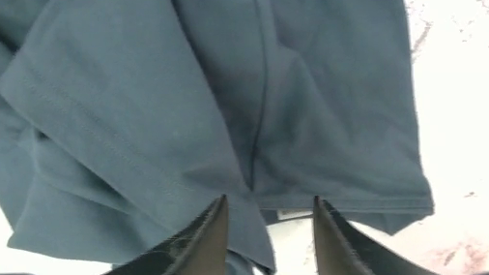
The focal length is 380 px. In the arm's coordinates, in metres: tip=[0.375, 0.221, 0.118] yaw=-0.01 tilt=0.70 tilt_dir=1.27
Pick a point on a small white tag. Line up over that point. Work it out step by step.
Small white tag: at (285, 214)
Going straight down, the gripper lands at: (244, 174)
Error right in the image ≈ 0.034 m
Error up in the image ≈ -0.042 m
Image right, in the arm's axes = (cos(yaw), sin(yaw)) = (cos(-0.01), sin(-0.01)) = (1.000, -0.010)
Image up, in the arm's axes = (-sin(yaw), cos(yaw)) = (0.010, 1.000)
Move = error right · image right + error up · image up = 0.034 · (1.000, -0.010) + (-0.042) · (0.010, 1.000) = (0.034, -0.042) m
New position = tip + move = (0.375, 0.221) + (0.034, -0.042) = (0.409, 0.179) m
Distance to move = √(0.034² + (-0.042)²) = 0.054 m
Lined up before moving (within 0.02 m)? 0.054 ≥ 0.02, so no
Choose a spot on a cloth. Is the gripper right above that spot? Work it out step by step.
Cloth: at (162, 68)
Going straight down, the gripper lands at: (244, 174)
Error right in the image ≈ -0.040 m
Error up in the image ≈ 0.056 m
Image right, in the arm's axes = (cos(yaw), sin(yaw)) = (cos(-0.01), sin(-0.01)) = (1.000, -0.010)
Image up, in the arm's axes = (-sin(yaw), cos(yaw)) = (0.010, 1.000)
Move = error right · image right + error up · image up = -0.040 · (1.000, -0.010) + 0.056 · (0.010, 1.000) = (-0.039, 0.056) m
New position = tip + move = (0.375, 0.221) + (-0.039, 0.056) = (0.336, 0.277) m
Distance to move = √((-0.039)² + 0.056²) = 0.068 m
Lined up (within 0.02 m)? 0.068 ≥ 0.02, so no
